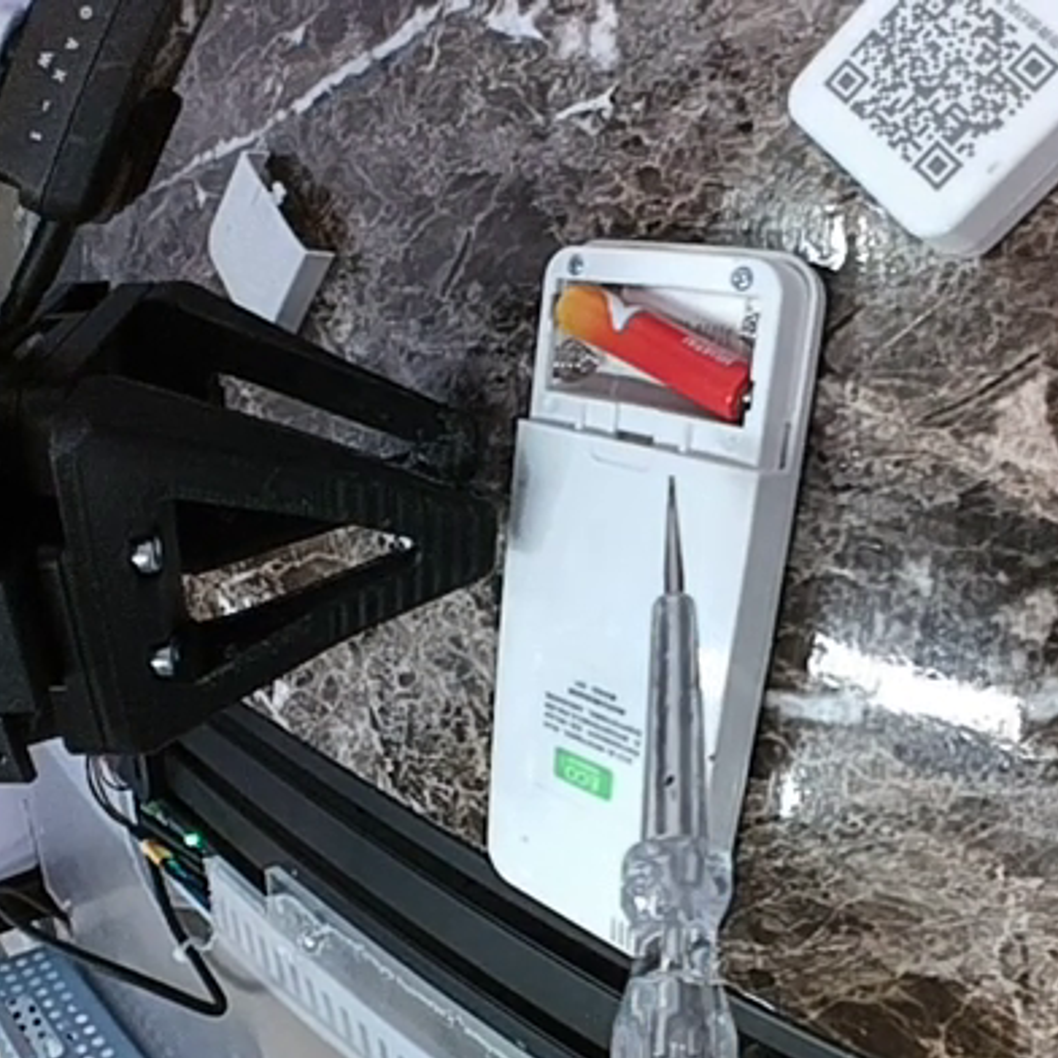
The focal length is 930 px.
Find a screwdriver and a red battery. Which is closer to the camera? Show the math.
Screwdriver: at (673, 1051), depth ≈ 8.5 cm
Red battery: at (703, 371), depth ≈ 14.7 cm
Depths: 8.5 < 14.7
Answer: screwdriver
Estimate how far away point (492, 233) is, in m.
0.187
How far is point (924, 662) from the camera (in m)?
0.151
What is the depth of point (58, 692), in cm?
13.8
